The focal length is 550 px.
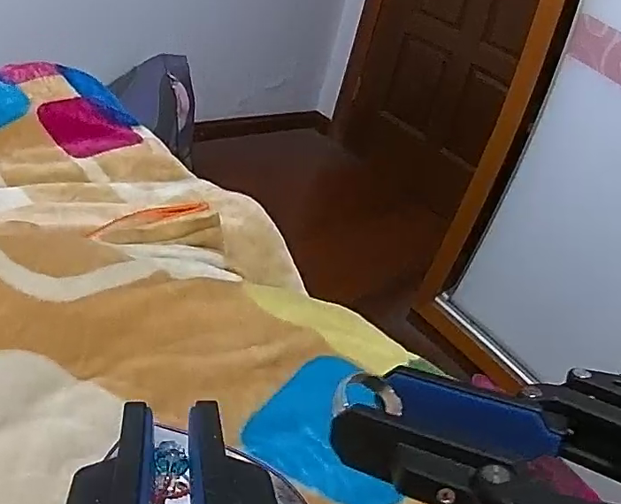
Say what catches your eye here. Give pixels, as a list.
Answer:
- blue knot [172, 462]
- ring [369, 392]

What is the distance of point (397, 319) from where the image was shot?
1.447 metres

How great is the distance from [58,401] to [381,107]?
6.533 ft

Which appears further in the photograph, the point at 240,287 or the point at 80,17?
the point at 80,17

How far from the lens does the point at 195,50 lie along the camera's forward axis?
5.505ft

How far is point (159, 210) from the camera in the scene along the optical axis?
0.523 m

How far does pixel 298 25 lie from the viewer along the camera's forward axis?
1959mm

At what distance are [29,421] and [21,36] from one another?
1.313 metres

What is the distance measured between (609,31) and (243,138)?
145.8 cm

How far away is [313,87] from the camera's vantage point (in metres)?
2.235

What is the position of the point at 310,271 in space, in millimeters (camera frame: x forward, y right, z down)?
(1502, 2, 52)

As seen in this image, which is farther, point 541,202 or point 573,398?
point 541,202

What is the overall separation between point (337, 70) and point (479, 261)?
1.222m

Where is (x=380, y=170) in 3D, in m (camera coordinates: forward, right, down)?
(2.182, 0.291, -0.327)

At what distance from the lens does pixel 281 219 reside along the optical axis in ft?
5.472

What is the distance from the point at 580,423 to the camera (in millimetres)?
145

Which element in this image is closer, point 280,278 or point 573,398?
point 573,398

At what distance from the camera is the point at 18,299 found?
288 millimetres
